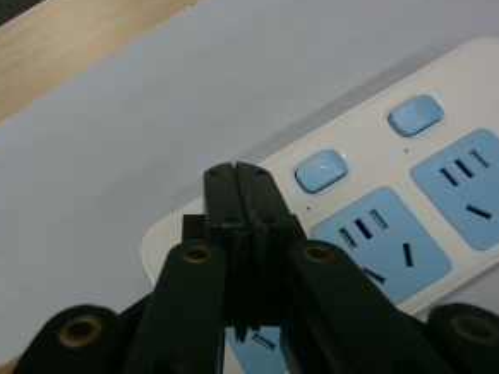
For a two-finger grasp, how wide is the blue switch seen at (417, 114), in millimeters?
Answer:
About 12 mm across.
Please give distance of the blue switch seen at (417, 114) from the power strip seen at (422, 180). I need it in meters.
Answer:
It's about 0.026 m.
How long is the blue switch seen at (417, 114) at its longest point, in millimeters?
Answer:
It's 19 mm long.
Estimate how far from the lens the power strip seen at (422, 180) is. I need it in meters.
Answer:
About 0.130 m.
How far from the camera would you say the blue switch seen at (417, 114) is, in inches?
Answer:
The camera is 5.4 in from the blue switch seen at (417, 114).
